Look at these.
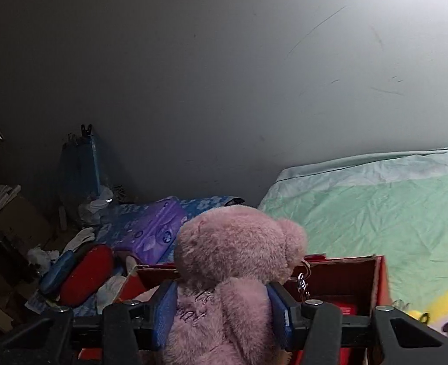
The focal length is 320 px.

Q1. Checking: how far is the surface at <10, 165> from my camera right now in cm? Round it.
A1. 161

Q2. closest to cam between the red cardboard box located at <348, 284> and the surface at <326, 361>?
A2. surface at <326, 361>

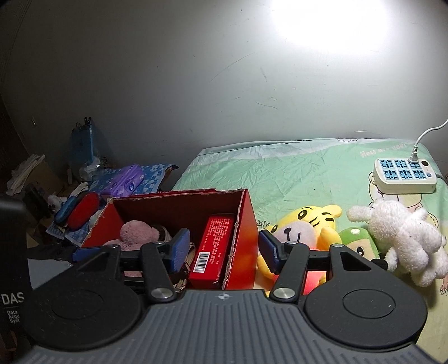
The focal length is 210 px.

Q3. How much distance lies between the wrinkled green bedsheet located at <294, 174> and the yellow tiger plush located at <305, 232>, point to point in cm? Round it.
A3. 25

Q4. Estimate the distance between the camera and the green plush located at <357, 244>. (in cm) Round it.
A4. 24

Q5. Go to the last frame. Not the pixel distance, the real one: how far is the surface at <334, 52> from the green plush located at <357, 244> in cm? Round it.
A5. 45

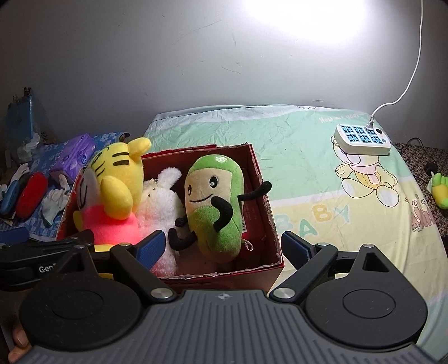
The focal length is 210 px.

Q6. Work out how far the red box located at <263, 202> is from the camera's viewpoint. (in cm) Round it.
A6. 24

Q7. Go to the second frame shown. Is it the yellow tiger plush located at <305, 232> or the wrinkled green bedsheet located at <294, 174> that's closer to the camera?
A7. yellow tiger plush

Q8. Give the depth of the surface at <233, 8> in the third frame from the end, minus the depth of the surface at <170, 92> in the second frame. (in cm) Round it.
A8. -11

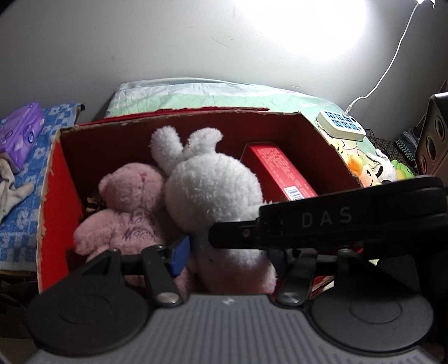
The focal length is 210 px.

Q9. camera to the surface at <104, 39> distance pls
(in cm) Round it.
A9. 34

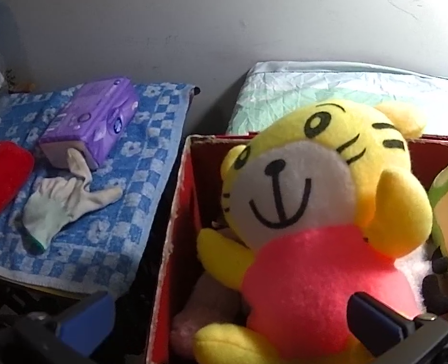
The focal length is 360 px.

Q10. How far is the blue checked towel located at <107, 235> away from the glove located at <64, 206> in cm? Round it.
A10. 7

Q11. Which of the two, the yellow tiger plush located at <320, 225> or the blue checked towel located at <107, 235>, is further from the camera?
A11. blue checked towel

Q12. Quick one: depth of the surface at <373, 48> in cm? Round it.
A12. 57

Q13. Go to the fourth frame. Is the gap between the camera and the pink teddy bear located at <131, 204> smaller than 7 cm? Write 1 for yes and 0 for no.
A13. 0

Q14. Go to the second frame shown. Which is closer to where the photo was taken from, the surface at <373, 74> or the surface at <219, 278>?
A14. surface at <219, 278>

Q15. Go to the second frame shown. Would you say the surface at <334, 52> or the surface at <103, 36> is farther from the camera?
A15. surface at <103, 36>

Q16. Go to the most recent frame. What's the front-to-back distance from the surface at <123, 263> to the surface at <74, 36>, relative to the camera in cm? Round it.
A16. 29

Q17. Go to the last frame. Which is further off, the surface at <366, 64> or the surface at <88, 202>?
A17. surface at <366, 64>

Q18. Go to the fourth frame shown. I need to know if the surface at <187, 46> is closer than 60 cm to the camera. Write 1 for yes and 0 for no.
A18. 1

